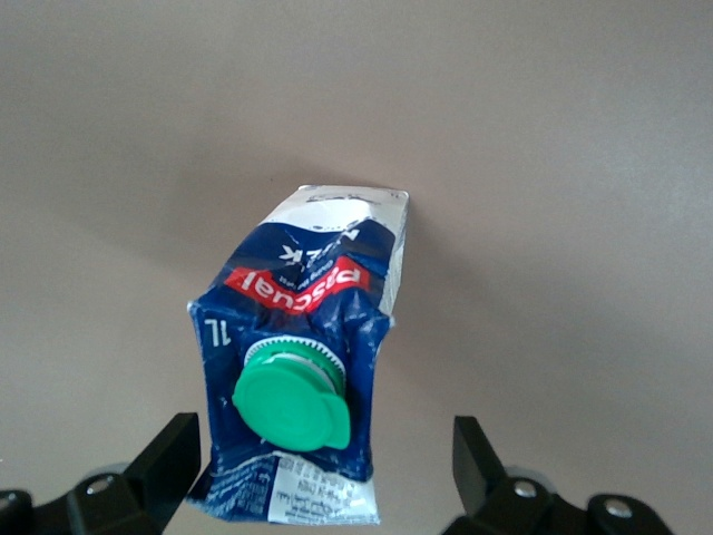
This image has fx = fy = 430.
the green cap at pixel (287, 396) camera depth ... 116 mm
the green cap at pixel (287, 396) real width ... 31 mm
